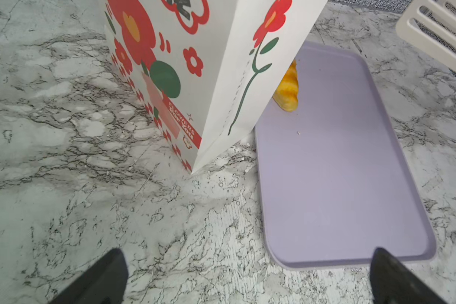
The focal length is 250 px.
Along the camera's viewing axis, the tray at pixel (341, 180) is 14.9 in out.
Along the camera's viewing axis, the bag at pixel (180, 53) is 7.8 in out.
